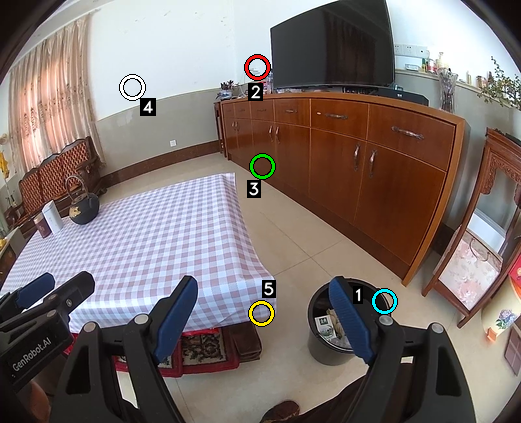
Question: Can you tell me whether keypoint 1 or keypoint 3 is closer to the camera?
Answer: Keypoint 1

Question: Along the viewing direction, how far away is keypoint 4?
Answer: 1.74 m

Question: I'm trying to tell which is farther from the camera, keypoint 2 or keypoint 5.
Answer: Keypoint 2

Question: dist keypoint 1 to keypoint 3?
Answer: 1.47 m

